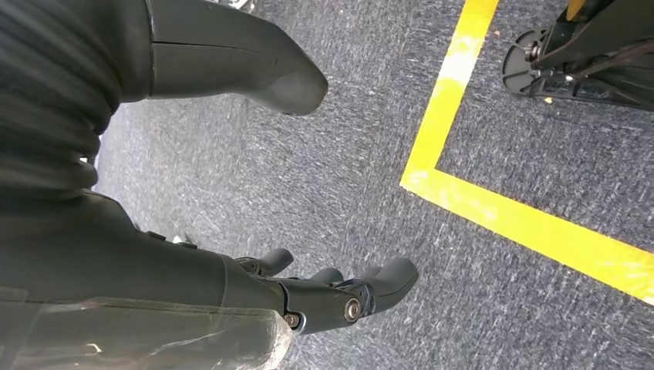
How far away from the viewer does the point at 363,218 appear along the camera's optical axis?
733 millimetres

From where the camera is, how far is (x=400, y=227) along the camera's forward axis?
26.37 inches

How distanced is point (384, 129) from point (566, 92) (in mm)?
317

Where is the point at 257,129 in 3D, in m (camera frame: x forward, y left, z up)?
(0.997, 0.206, 0.181)

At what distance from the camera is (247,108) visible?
1031mm

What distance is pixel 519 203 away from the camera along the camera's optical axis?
20.72 inches

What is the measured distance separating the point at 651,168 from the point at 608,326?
0.723ft

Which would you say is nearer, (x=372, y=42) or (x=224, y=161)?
(x=372, y=42)

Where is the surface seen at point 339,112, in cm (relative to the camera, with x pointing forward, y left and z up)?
(78.1, -3.2, 18.2)

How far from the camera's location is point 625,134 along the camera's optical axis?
440 mm

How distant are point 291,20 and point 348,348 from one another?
84.7 cm

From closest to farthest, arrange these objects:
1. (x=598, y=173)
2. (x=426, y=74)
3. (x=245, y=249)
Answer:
1. (x=598, y=173)
2. (x=426, y=74)
3. (x=245, y=249)

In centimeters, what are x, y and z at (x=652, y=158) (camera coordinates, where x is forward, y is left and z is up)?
(42.5, -42.1, 4.0)

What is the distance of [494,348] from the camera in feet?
1.801

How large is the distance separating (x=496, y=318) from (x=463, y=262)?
0.335 ft

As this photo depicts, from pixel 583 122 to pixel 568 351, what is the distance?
1.098 ft

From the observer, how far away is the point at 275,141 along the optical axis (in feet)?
3.074

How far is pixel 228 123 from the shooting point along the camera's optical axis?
1103mm

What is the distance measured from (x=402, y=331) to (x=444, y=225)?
0.768 feet

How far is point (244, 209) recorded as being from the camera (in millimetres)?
1034

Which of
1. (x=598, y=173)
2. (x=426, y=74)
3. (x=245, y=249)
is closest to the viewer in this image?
(x=598, y=173)

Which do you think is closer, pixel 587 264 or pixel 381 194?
pixel 587 264

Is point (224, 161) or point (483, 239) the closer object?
point (483, 239)
